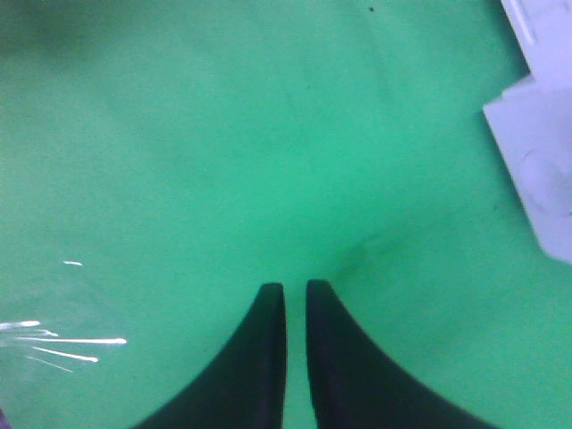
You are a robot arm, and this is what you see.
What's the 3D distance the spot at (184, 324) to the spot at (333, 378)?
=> approx. 17.8 cm
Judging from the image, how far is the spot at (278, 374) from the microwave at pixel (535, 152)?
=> approx. 18.1 cm
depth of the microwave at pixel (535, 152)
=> approx. 21.5 cm
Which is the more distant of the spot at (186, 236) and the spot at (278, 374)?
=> the spot at (186, 236)
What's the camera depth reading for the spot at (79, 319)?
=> approx. 23.2 cm
